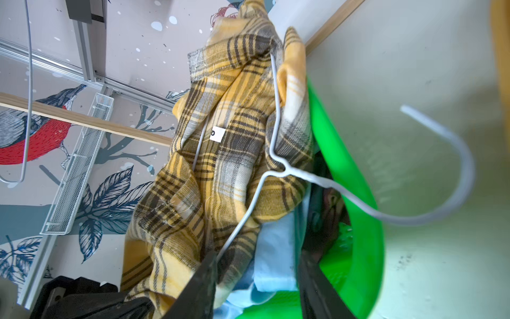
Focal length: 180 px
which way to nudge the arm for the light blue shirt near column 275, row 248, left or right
right
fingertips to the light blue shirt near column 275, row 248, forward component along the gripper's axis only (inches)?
about 1.6 in
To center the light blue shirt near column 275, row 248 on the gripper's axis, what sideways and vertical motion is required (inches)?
0.6 in to the right, 1.8 in down
